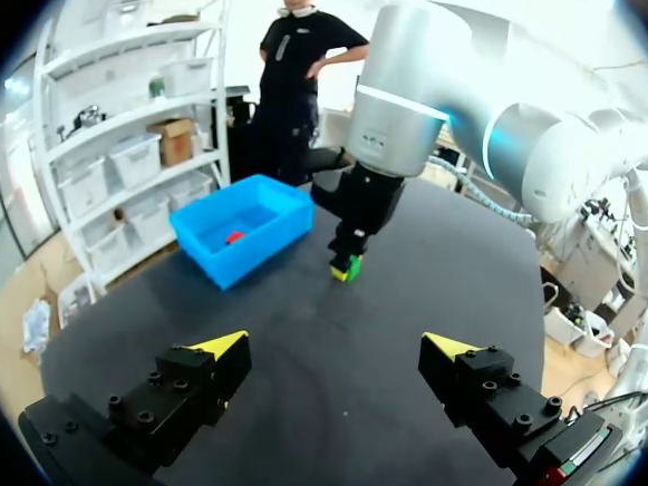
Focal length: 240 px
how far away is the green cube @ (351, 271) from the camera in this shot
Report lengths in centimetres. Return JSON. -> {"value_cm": 36.2}
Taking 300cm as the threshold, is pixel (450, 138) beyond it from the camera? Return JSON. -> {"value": false}
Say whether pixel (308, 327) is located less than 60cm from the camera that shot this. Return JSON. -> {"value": true}
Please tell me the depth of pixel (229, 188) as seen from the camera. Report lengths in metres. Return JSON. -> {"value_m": 0.442}
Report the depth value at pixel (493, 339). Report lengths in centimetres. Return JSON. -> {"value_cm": 28.6}
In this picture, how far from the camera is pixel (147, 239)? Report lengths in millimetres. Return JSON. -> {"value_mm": 1166}
